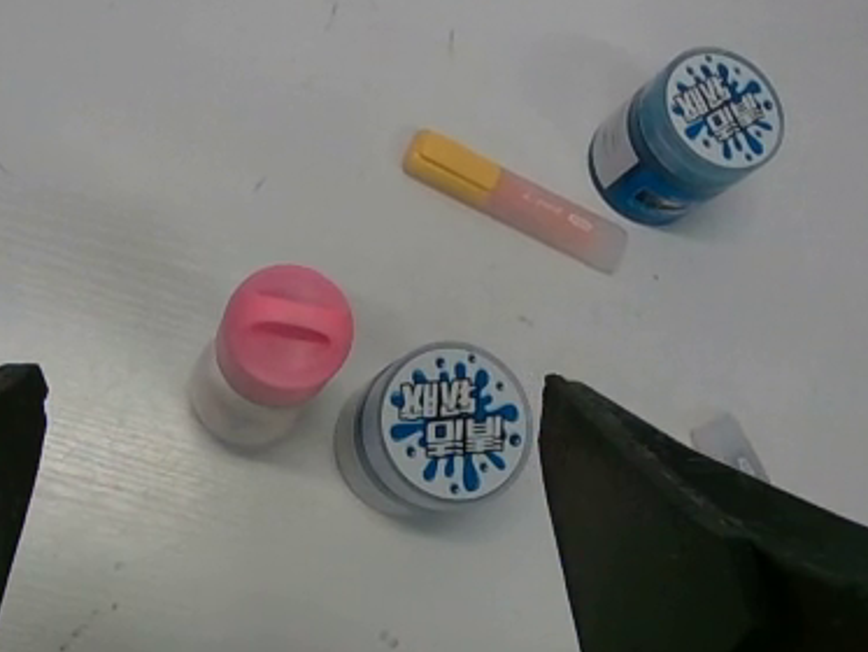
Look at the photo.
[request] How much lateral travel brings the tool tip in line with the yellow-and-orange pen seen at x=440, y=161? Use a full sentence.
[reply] To be in line with the yellow-and-orange pen, the fingertips should slide 0.060 metres right.
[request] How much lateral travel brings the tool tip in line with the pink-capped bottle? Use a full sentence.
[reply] To be in line with the pink-capped bottle, the fingertips should slide 0.007 metres left.
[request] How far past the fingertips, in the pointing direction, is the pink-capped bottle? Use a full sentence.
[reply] Moving straight along its axis, the tool tip reaches the level of the pink-capped bottle after 0.086 metres.
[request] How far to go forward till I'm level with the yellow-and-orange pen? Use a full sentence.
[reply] The yellow-and-orange pen lies ahead of the gripper tips, along the gripper axis, by 0.245 metres.
